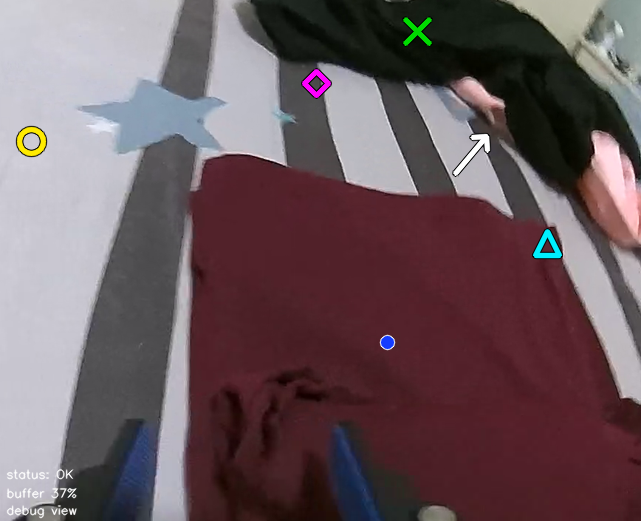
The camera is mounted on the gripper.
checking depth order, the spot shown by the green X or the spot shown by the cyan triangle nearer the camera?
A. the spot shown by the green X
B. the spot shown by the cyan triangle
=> B.
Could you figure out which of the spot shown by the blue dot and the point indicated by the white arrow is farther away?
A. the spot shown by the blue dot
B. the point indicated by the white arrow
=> B.
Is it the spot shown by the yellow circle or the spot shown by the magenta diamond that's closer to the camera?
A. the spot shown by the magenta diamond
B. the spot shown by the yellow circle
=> B.
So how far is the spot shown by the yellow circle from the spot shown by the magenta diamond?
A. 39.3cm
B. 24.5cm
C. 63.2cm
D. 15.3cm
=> B.
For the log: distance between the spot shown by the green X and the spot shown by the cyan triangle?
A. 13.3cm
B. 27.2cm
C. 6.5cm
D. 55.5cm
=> B.
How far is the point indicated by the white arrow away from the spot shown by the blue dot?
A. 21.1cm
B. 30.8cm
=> B.
